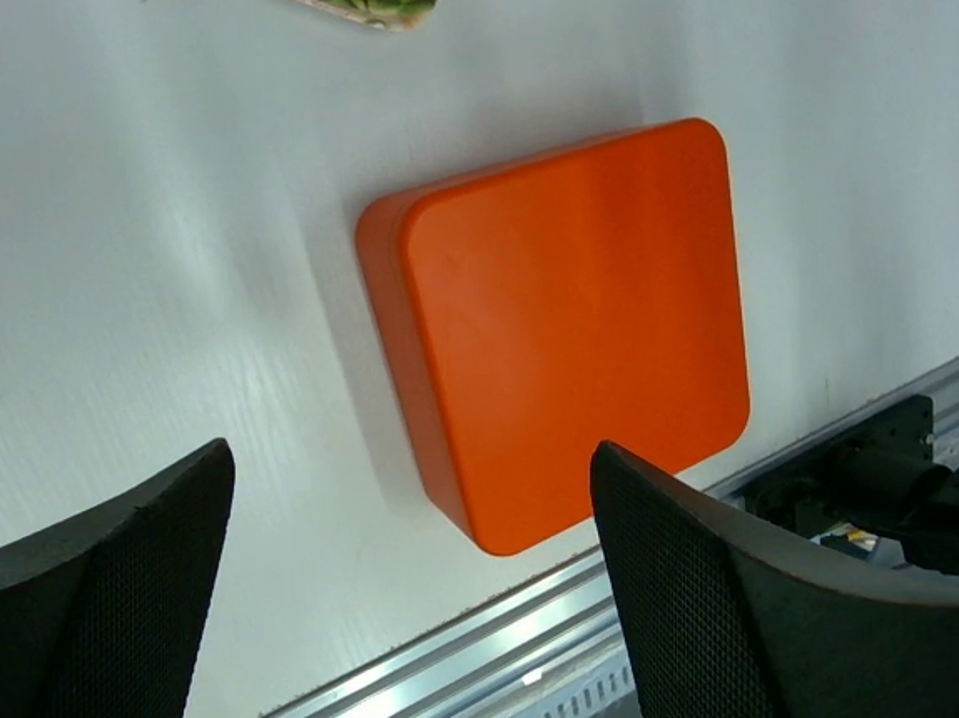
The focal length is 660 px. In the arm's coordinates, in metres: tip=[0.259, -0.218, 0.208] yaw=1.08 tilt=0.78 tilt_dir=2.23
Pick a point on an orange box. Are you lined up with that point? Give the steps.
Orange box: pixel (555, 291)
Where the gripper would land, going straight down: (269, 350)
Offset right in the image ≈ 0.121 m
Offset up in the image ≈ 0.030 m
Image right, in the arm's axes = (cos(yaw), sin(yaw)) = (cos(1.08), sin(1.08)) = (0.471, 0.882)
Image up, in the arm's axes = (-sin(yaw), cos(yaw)) = (-0.882, 0.471)
Move = offset right * image right + offset up * image up = 0.121 * (0.471, 0.882) + 0.030 * (-0.882, 0.471) = (0.031, 0.121) m
Target = tip + move = (0.259, -0.218) + (0.031, 0.121) = (0.290, -0.097) m
Length of the move = sqrt(0.031^2 + 0.121^2) = 0.125 m
Lined up (within 0.02 m)? 0.125 >= 0.02, so no
